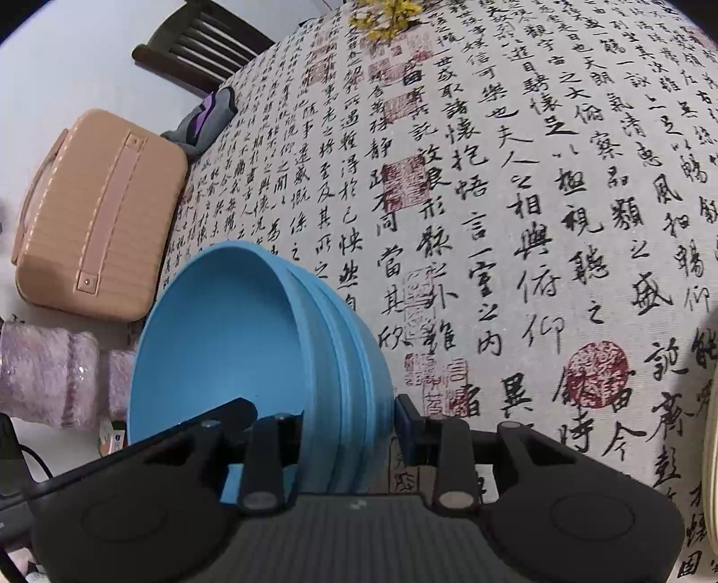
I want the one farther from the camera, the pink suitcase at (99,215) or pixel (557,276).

The pink suitcase at (99,215).

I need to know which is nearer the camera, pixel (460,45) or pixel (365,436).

Pixel (365,436).

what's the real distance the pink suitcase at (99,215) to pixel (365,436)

18.9 inches.

